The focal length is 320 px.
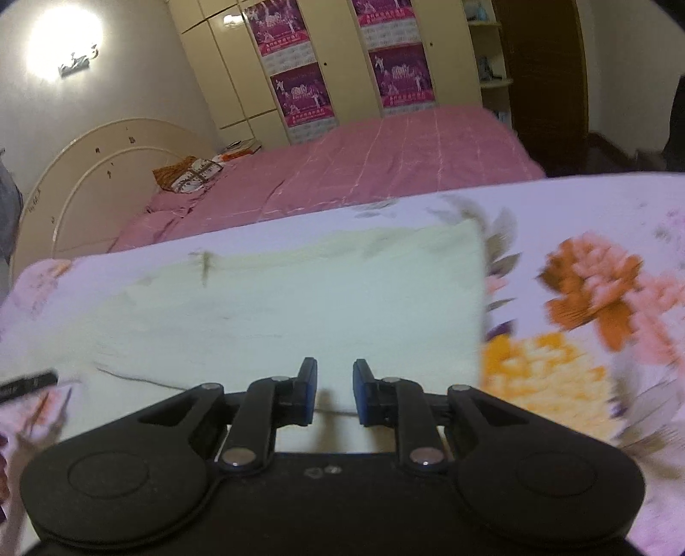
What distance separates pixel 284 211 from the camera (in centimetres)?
102.0

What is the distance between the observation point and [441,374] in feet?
0.566

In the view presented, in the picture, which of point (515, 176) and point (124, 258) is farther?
point (515, 176)

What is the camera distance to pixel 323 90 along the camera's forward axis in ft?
6.557

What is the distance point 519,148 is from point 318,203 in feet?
2.660

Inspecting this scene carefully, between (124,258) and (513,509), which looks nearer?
(513,509)

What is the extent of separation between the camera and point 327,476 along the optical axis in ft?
0.173

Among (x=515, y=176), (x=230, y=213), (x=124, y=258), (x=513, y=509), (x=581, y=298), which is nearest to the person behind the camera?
(x=513, y=509)

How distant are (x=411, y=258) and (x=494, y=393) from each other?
0.130 m

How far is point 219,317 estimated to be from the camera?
0.275m

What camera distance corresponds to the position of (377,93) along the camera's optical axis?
1945mm

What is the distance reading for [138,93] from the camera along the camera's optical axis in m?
1.466

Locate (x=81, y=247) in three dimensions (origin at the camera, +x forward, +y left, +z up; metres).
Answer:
(1.197, 1.260, 0.221)

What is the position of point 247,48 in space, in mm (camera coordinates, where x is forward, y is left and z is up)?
(1786, 662, 1818)

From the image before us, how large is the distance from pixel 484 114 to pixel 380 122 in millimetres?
584

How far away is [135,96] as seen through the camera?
1.454 m

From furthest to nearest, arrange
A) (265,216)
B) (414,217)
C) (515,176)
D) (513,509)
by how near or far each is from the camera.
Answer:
(265,216)
(515,176)
(414,217)
(513,509)

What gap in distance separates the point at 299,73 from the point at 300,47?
0.694 ft

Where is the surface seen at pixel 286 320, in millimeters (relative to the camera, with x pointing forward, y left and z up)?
(247, 39, -22)

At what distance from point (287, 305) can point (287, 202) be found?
2.880 ft

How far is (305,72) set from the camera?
190.9 centimetres

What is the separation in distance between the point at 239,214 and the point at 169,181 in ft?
2.896

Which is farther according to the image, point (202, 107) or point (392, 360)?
point (202, 107)
